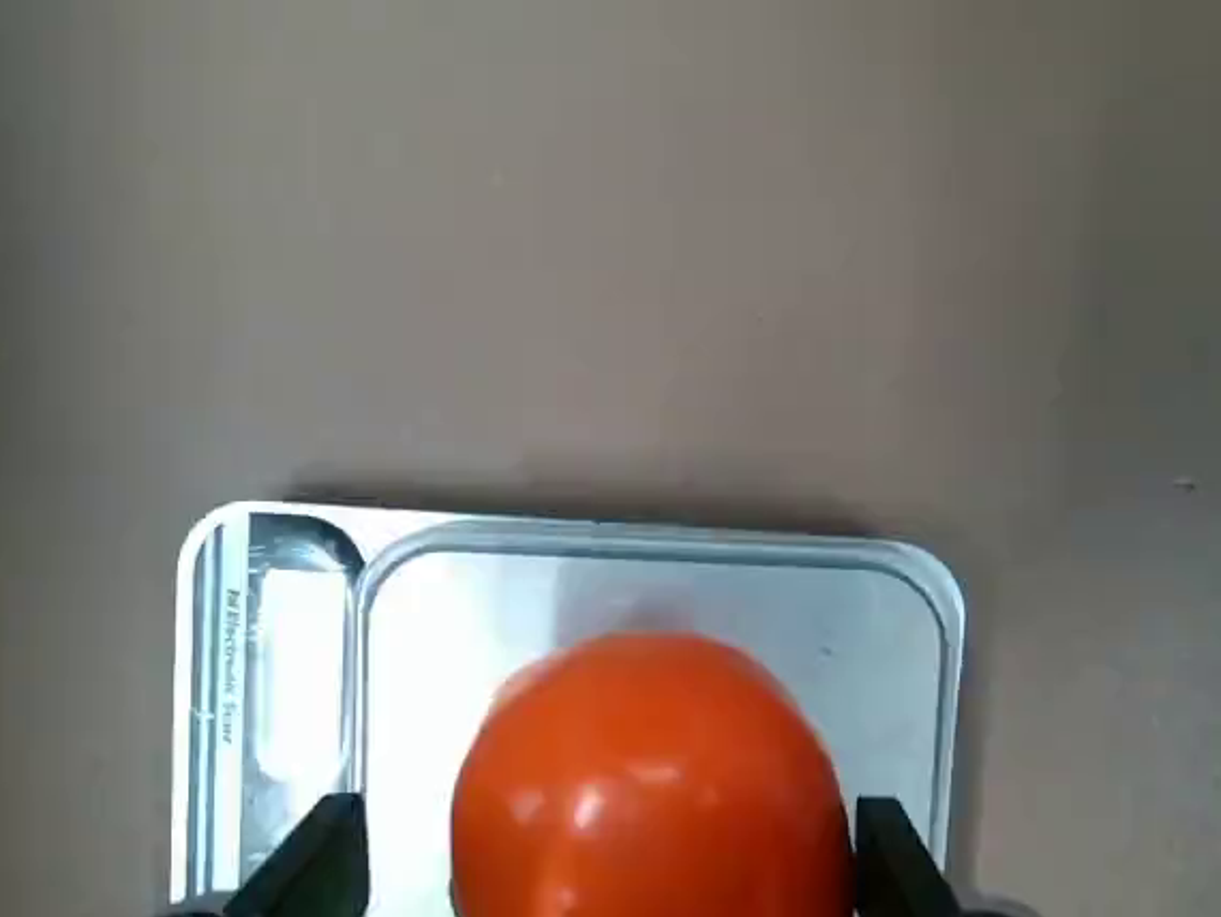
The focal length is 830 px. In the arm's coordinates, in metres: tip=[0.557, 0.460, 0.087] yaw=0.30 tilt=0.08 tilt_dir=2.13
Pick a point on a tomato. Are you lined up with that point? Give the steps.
Tomato: at (650, 819)
Spot straight below the gripper: (616, 803)
Offset right in the image: about 0.007 m
Offset up in the image: about 0.010 m
Image right, in the arm's axes = (cos(yaw), sin(yaw)) = (cos(0.30), sin(0.30)) = (0.955, 0.296)
Image up, in the arm's axes = (-sin(yaw), cos(yaw)) = (-0.296, 0.955)
Move = offset right * image right + offset up * image up = 0.007 * (0.955, 0.296) + 0.010 * (-0.296, 0.955) = (0.004, 0.012) m
Target = tip + move = (0.557, 0.460) + (0.004, 0.012) = (0.561, 0.472) m
Distance to move = sqrt(0.004^2 + 0.012^2) = 0.013 m
Lined up (within 0.02 m)? 0.013 < 0.02, so yes
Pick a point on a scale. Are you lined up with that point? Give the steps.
Scale: at (879, 639)
Spot straight below the gripper: (616, 803)
Offset right in the image: about 0.062 m
Offset up in the image: about 0.021 m
Image right, in the arm's axes = (cos(yaw), sin(yaw)) = (cos(0.30), sin(0.30)) = (0.955, 0.296)
Image up, in the arm's axes = (-sin(yaw), cos(yaw)) = (-0.296, 0.955)
Move = offset right * image right + offset up * image up = 0.062 * (0.955, 0.296) + 0.021 * (-0.296, 0.955) = (0.053, 0.038) m
Target = tip + move = (0.557, 0.460) + (0.053, 0.038) = (0.610, 0.498) m
Distance to move = sqrt(0.053^2 + 0.038^2) = 0.065 m
Lined up (within 0.02 m)? 0.065 >= 0.02, so no
